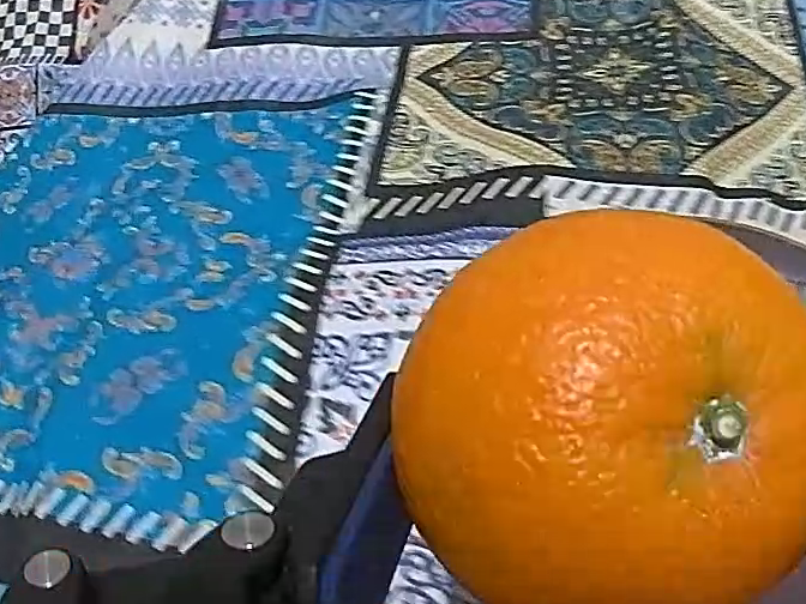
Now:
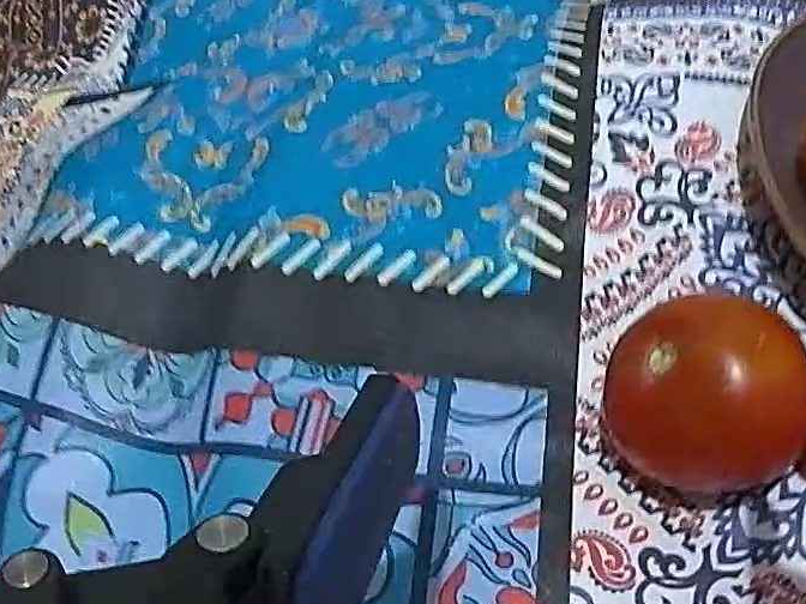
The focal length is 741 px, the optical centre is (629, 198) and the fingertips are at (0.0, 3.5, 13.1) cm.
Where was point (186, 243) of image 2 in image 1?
out of view
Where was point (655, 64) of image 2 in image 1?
[372, 320]
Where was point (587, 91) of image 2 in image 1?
[307, 352]
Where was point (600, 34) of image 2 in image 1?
[328, 283]
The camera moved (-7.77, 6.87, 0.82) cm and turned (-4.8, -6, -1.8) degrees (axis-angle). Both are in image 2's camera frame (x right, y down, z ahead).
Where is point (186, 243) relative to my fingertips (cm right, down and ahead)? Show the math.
In image 1: out of view, so can't triangulate
Depth ~ 20.4 cm
Right of the camera ~ -14.0 cm
Down from the camera ~ 1.4 cm
From the fingertips = (right, down, depth) - fingertips = (-14.0, 1.4, 20.4) - (0.0, 3.5, 13.1) = (-14.0, -2.1, 7.3) cm
Between the fingers? no
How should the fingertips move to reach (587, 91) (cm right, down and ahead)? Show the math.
In image 1: (307, 352)
Lens distortion: too large to triangulate
Depth ~ 25.4 cm
Right of the camera = (x - centre x) * depth / focal length = (587 - 629) * 25.4 / 741 = -1.4 cm
Down from the camera = (y - centre y) * depth / focal length = (91 - 198) * 25.4 / 741 = -3.7 cm
From the fingertips = (right, down, depth) - fingertips = (-1.4, -3.7, 25.4) - (0.0, 3.5, 13.1) = (-1.4, -7.2, 12.3) cm
Between the fingers? no
